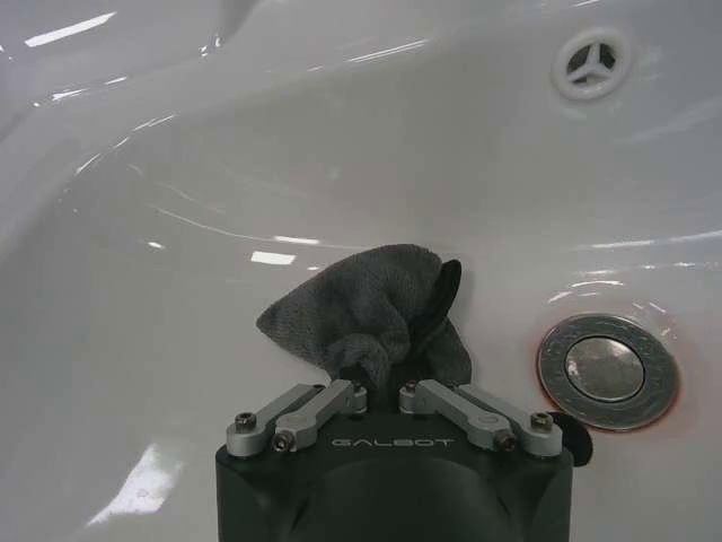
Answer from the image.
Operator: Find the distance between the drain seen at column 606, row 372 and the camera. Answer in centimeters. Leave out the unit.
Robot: 22
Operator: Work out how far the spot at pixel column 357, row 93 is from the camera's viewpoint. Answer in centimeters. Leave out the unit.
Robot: 22
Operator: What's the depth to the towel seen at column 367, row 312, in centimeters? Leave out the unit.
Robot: 21
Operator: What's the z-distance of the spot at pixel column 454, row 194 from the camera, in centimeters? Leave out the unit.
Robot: 24
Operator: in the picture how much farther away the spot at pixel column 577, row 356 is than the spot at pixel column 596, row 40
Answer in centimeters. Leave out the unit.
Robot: 5
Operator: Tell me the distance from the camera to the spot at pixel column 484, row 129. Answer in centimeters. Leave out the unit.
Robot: 21
